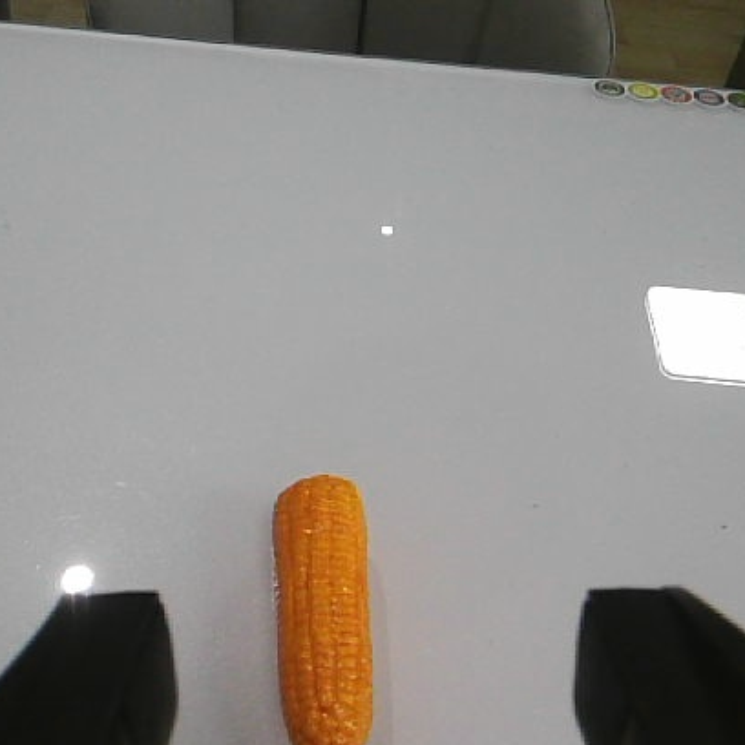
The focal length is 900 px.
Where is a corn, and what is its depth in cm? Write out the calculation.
Position in the image: (324, 625)
Edges: (278, 631), (371, 628)
Size in pixels = √((371 - 278)² + (631 - 628)²) = 93 px
Actual size ≈ 3.9 cm
Distance from the camera = focal length · actual size / size in pixels = 900 · 3.9 / 93 = 37.7 cm
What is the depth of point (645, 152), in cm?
70.8
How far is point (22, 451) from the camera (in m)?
0.468
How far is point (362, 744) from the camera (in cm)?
36.2
